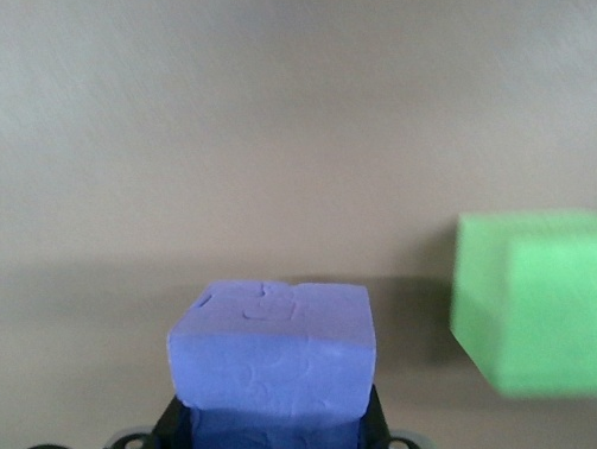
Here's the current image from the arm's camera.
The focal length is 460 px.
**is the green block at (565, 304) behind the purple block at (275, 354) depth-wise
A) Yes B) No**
A) Yes

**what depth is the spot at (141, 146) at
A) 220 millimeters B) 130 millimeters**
A) 220 millimeters

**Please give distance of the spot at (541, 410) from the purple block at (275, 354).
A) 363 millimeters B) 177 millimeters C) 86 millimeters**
B) 177 millimeters

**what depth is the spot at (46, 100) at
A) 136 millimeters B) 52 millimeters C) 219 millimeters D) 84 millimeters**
C) 219 millimeters

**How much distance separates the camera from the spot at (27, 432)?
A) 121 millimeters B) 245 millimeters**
B) 245 millimeters

